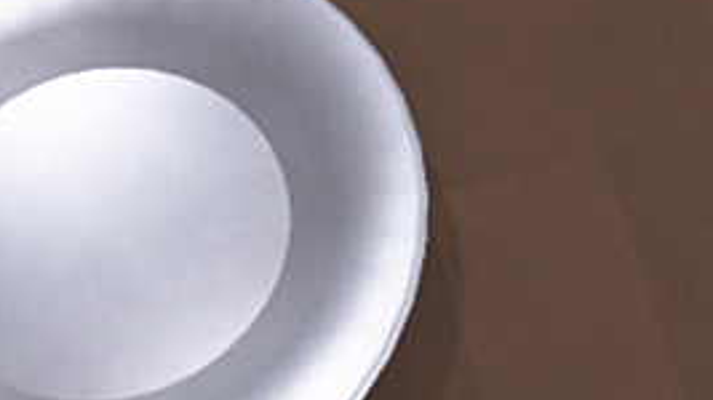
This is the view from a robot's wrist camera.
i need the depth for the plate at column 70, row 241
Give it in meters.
Approximately 0.250 m
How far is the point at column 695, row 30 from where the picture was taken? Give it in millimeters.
Approximately 282 mm
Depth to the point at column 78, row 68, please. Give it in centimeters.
Approximately 26.7 cm
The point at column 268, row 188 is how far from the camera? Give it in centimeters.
Approximately 25.6 cm
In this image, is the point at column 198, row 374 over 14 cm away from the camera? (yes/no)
Yes
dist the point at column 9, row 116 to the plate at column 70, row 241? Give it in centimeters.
Approximately 4.2 cm
